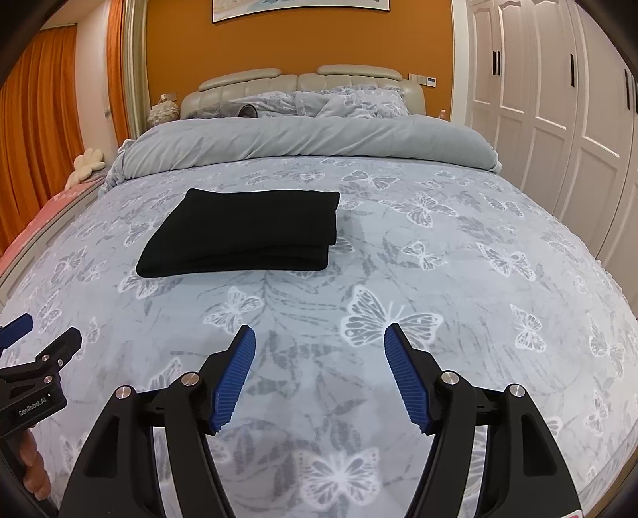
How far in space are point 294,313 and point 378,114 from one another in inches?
49.12

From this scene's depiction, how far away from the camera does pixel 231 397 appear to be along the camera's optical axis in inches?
3.14

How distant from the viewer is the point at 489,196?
0.556 m

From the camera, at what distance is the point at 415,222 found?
43.2cm

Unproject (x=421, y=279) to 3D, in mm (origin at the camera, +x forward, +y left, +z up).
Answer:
(313, -135, -15)

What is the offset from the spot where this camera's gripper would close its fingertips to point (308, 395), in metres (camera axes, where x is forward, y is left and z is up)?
(0.072, 0.012, -0.077)

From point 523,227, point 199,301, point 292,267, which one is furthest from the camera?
point 523,227

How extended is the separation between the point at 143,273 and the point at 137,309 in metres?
0.071

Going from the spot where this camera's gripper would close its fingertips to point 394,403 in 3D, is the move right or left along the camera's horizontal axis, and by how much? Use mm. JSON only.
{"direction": "right", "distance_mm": 65}

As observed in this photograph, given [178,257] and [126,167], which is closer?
[178,257]

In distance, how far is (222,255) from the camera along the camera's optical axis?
31.8cm

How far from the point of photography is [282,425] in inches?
7.01

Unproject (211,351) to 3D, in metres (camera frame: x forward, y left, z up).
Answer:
(0.234, 0.115, -0.088)

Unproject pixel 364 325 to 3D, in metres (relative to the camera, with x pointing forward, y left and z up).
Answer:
(0.260, -0.047, -0.062)

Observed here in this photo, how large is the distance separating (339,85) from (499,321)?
1716 millimetres

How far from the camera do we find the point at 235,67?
4.577 ft

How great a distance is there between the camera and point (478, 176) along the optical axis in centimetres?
69.9

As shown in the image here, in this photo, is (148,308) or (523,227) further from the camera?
(523,227)

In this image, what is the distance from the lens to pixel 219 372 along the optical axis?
0.078 m

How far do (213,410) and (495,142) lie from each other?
2.138 m

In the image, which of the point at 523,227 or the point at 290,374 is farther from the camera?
the point at 523,227

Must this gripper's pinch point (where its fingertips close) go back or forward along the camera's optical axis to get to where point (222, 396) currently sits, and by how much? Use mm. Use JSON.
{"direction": "back", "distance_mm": 57}

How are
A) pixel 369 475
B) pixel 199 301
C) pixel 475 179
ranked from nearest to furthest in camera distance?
pixel 369 475
pixel 199 301
pixel 475 179

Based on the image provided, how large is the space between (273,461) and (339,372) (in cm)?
10.4

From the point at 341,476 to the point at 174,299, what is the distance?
28.8 centimetres

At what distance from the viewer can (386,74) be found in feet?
4.450

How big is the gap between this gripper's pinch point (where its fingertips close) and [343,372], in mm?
110
